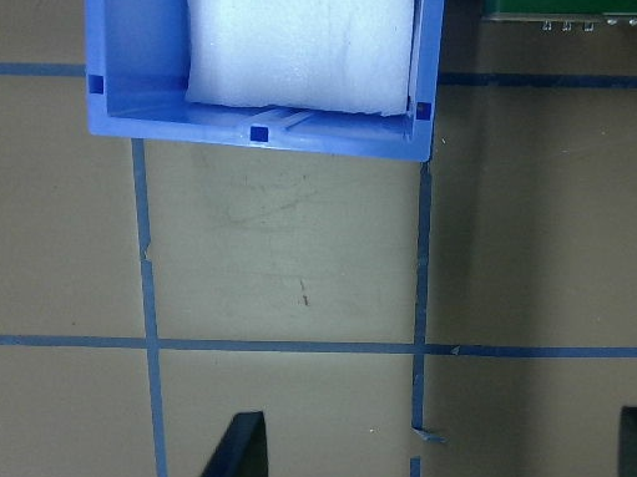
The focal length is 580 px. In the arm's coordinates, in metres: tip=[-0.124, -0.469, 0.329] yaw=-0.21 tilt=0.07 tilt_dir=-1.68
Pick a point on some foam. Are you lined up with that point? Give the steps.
Foam: pixel (303, 0)
Spot straight below the gripper: (407, 211)
Offset right in the picture ~ -0.074 m
Offset up in the picture ~ 0.165 m
Picture right, in the arm's axes = (cos(yaw), sin(yaw)) = (cos(-0.21), sin(-0.21)) = (0.978, -0.208)
Picture up, in the arm's axes = (-sin(yaw), cos(yaw)) = (0.208, 0.978)
Move = offset right * picture right + offset up * picture up = -0.074 * (0.978, -0.208) + 0.165 * (0.208, 0.978) = (-0.038, 0.177) m
Goal = tip + move = (-0.124, -0.469) + (-0.038, 0.177) = (-0.162, -0.292) m
Distance to move = sqrt((-0.038)**2 + 0.177**2) = 0.181 m
Lined up (within 0.02 m)? 0.181 >= 0.02, so no
